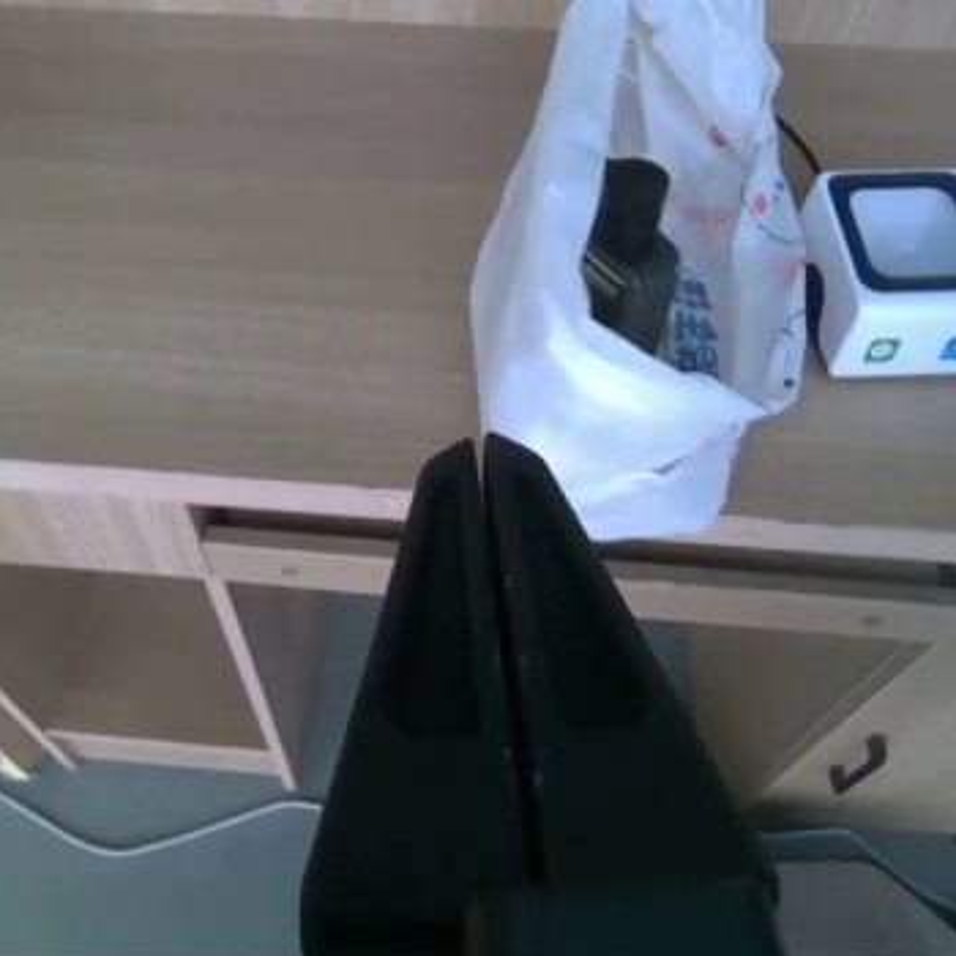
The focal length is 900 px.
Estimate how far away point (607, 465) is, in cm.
42.6
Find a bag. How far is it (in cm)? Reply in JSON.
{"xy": [654, 452], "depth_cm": 42.8}
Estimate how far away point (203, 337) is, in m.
0.55
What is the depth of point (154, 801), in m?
1.12
